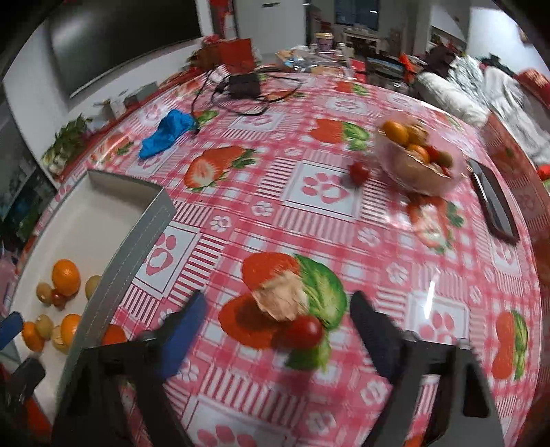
Work out how far the glossy tablecloth at pixel 343,220 is from the camera's viewpoint.
(A) 0.179 m
(B) 0.357 m
Answer: A
How far off is point 322,292 from whoever took this picture?
(A) 0.145 m
(B) 0.286 m
Answer: A
depth check: point 187,106 vs point 325,74, which is farther
(A) point 187,106
(B) point 325,74
Answer: B
What's the range from the camera to point 216,130?
(A) 0.404 m
(B) 0.281 m
Answer: B
I'd like the distance from the camera to point 118,279.
(A) 0.551 m
(B) 0.069 m
(C) 0.276 m
(D) 0.138 m
Answer: D
